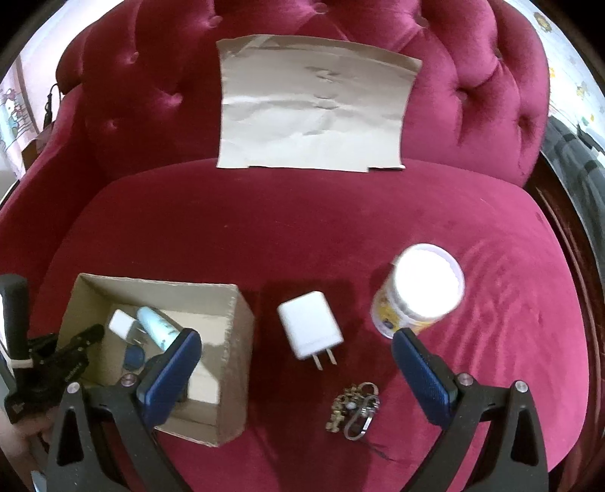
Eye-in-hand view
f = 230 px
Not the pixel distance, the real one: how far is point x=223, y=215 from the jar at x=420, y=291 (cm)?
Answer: ~24.9 cm
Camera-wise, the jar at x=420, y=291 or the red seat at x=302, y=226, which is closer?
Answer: The jar
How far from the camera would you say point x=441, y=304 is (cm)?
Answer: ~13.9 cm
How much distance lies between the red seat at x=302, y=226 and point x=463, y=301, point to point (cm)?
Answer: ~20.8 cm
